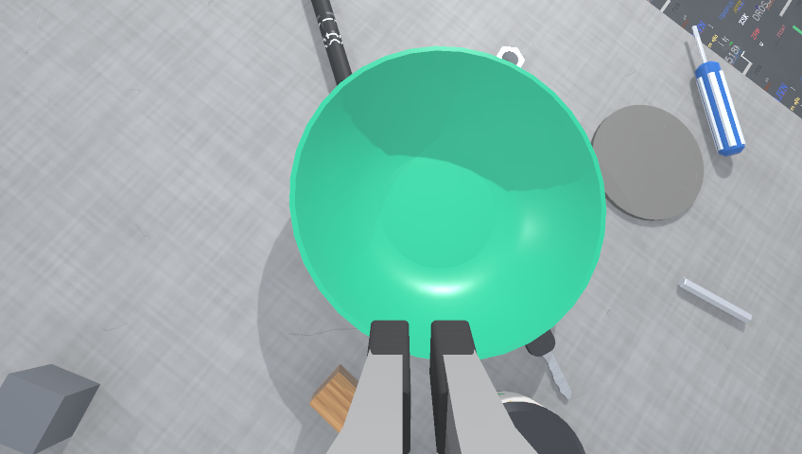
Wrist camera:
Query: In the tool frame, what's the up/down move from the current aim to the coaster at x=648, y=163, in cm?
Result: 1.1 centimetres up.
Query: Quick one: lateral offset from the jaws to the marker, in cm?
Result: 5.3 centimetres left.
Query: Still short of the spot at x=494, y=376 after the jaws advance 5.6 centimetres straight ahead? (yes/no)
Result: Yes.
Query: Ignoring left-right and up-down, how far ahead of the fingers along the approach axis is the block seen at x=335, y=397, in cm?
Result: 8.2 centimetres.
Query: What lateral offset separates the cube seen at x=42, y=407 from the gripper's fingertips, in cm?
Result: 18.9 centimetres left.
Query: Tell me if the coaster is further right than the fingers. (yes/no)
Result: Yes.
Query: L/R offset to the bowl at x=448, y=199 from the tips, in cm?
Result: 2.7 centimetres right.
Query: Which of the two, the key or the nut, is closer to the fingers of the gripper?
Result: The key.
